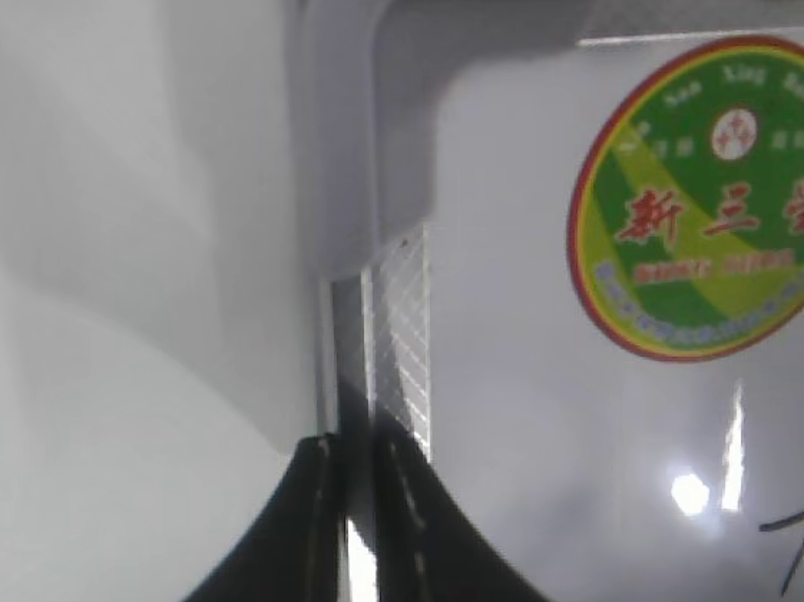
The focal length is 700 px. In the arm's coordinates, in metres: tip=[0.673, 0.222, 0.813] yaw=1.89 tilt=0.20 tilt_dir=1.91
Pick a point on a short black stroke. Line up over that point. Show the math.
Short black stroke: at (783, 525)
Going straight down, the gripper lands at: (348, 475)
Error right in the picture ≈ 0.094 m
Error up in the picture ≈ -0.022 m
Picture right, in the arm's axes = (cos(yaw), sin(yaw)) = (cos(1.89), sin(1.89)) = (-0.314, 0.949)
Picture up, in the arm's axes = (-sin(yaw), cos(yaw)) = (-0.949, -0.314)
Move = error right × picture right + error up × picture up = 0.094 × (-0.314, 0.949) + (-0.022) × (-0.949, -0.314) = (-0.009, 0.096) m
New position = tip + move = (0.673, 0.222) + (-0.009, 0.096) = (0.664, 0.318) m
Distance to move = √((-0.009)² + 0.096²) = 0.096 m
Lined up already (within 0.02 m)? 0.096 ≥ 0.02, so no
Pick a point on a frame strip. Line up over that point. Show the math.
Frame strip: at (403, 314)
Going straight down, the gripper lands at: (348, 475)
Error right in the picture ≈ 0.010 m
Error up in the picture ≈ 0.033 m
Picture right, in the arm's axes = (cos(yaw), sin(yaw)) = (cos(1.89), sin(1.89)) = (-0.314, 0.949)
Picture up, in the arm's axes = (-sin(yaw), cos(yaw)) = (-0.949, -0.314)
Move = error right × picture right + error up × picture up = 0.010 × (-0.314, 0.949) + 0.033 × (-0.949, -0.314) = (-0.034, -0.001) m
New position = tip + move = (0.673, 0.222) + (-0.034, -0.001) = (0.639, 0.221) m
Distance to move = √((-0.034)² + (-0.001)²) = 0.034 m
Lined up already (within 0.02 m)? 0.034 ≥ 0.02, so no
